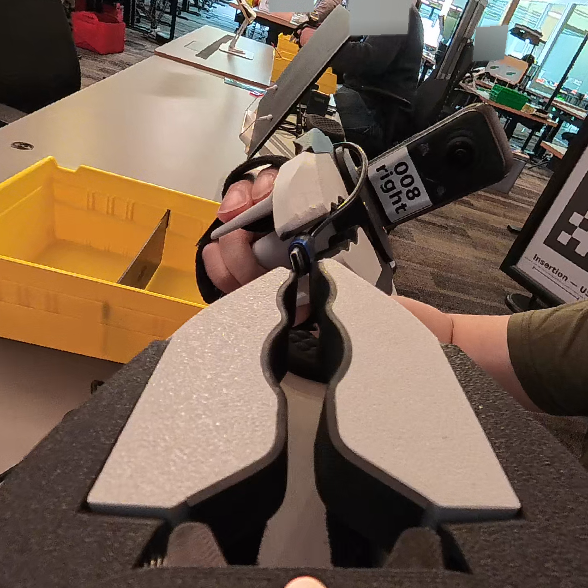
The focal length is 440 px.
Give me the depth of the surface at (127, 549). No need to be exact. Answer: 6 centimeters.
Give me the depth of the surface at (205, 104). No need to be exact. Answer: 138 centimeters.
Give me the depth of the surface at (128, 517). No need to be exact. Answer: 6 centimeters.
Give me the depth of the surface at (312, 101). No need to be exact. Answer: 160 centimeters.
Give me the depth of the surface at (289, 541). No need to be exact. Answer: 34 centimeters.
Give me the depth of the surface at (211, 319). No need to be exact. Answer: 10 centimeters.
